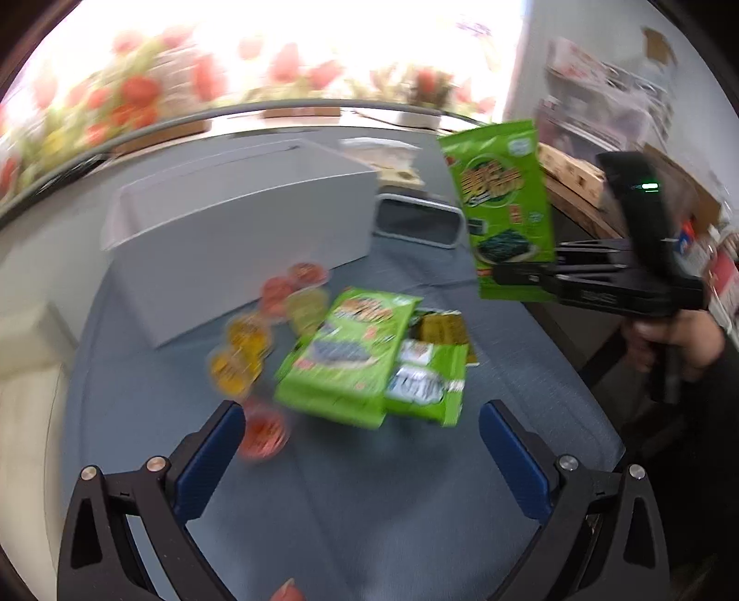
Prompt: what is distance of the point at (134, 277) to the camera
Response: About 0.177 meters

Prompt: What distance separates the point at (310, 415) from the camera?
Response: About 0.219 meters

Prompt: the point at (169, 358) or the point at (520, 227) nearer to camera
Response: The point at (520, 227)

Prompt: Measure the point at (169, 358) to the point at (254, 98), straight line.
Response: About 0.470 meters

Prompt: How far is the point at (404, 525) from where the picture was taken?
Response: About 0.165 meters

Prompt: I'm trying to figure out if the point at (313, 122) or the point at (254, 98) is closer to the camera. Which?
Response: The point at (254, 98)

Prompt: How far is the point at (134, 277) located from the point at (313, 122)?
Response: About 0.525 meters

